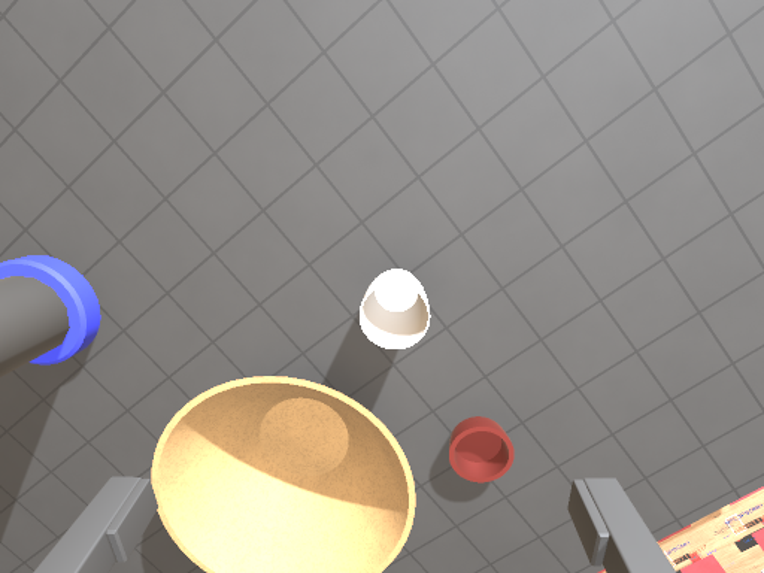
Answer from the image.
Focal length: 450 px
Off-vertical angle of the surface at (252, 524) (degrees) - 36°
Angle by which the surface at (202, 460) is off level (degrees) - 54°
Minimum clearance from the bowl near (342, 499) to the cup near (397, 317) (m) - 0.04m
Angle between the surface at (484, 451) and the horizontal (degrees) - 1°
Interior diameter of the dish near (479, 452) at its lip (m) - 0.05m
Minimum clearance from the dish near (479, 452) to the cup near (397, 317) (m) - 0.10m
